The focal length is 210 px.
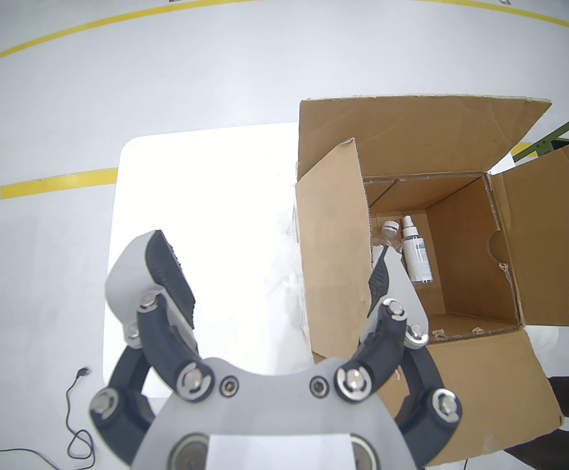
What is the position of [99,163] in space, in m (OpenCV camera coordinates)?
(-1.028, -0.431, 1.181)

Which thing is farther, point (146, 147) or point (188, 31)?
point (188, 31)

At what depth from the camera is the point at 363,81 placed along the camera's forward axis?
130.0cm

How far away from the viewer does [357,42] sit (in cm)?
138.2

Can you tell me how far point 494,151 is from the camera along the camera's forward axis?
10.80 inches

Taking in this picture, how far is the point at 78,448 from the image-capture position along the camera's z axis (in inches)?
33.68

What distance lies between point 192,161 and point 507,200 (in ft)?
1.964

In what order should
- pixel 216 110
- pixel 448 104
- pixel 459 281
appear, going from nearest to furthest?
pixel 448 104, pixel 459 281, pixel 216 110

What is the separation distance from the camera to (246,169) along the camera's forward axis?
0.498 metres

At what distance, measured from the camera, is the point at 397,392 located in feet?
0.761

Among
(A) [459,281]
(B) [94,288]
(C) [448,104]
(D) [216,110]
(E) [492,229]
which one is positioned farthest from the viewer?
(D) [216,110]

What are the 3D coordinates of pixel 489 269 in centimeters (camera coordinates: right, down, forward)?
(33.5, 4.9, 31.2)

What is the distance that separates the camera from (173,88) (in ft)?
4.253

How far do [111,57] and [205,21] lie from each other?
2.350 ft

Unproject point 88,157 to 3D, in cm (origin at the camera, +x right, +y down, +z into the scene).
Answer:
(-111.4, -47.3, 119.1)

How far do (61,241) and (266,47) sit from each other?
174.7cm

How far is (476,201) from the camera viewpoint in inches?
13.06

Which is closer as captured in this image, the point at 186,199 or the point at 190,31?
the point at 186,199

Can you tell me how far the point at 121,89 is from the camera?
1301 mm

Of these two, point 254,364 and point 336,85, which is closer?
point 254,364

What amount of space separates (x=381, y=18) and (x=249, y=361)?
7.542 ft

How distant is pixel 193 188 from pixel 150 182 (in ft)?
0.344

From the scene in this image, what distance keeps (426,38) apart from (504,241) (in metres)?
1.960
